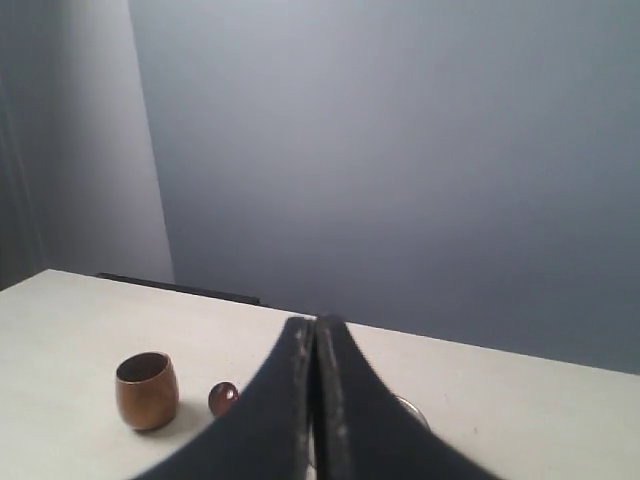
* **viewer distance to the cup located at <146, 390>:** 59.7 cm
* **depth to the surface at <348, 106>:** 102.5 cm
* **camera range to the surface at <109, 426>:** 64.1 cm
* **dist the surface at <15, 146> to the cup located at <146, 390>:** 135.2 cm
